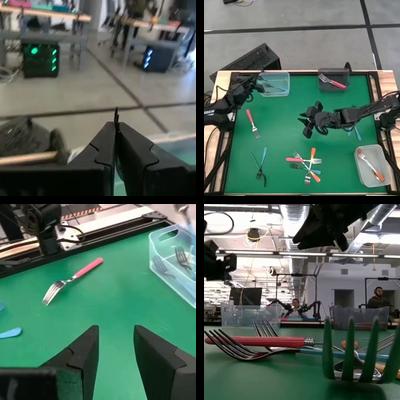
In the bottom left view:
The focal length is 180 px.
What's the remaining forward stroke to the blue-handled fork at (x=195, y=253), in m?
Looks like 0.355 m.

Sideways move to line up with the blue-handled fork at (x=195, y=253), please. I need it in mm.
Something like 226 mm to the right.

